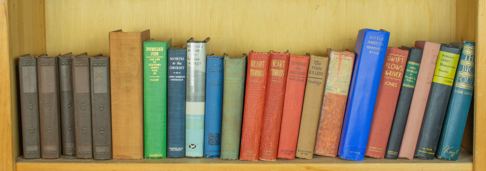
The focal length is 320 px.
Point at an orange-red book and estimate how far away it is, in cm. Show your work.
Position in the image: (273, 105)
Endpoints: (267, 159), (280, 52)
Span in the image = sqrt((280 - 267)^2 + (159 - 52)^2) = 108 px
Actual span: about 20.0 cm
Depth = focal length * actual span / span in the image = 320 * 20.0 / 108 = 59.3 cm
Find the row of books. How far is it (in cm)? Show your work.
Position in the image: (247, 100)
Endpoints: (22, 104), (471, 97)
Span in the image = sqrt((471 - 22)^2 + (104 - 97)^2) = 449 px
Actual span: about 83.6 cm
Depth = focal length * actual span / span in the image = 320 * 83.6 / 449 = 59.6 cm
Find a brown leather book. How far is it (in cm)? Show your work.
Position in the image: (127, 94)
Endpoints: (127, 32), (127, 159)
Span in the image = 159 - 32 = 127 px
Actual span: about 23.1 cm
Depth = focal length * actual span / span in the image = 320 * 23.1 / 127 = 58.2 cm
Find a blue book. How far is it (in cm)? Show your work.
Position in the image: (363, 93)
Endpoints: (349, 159), (375, 30)
Span in the image = sqrt((375 - 349)^2 + (159 - 30)^2) = 132 px
Actual span: about 24.1 cm
Depth = focal length * actual span / span in the image = 320 * 24.1 / 132 = 58.4 cm
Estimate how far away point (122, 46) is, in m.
0.572
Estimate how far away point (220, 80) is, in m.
0.594
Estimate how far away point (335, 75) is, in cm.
58.6
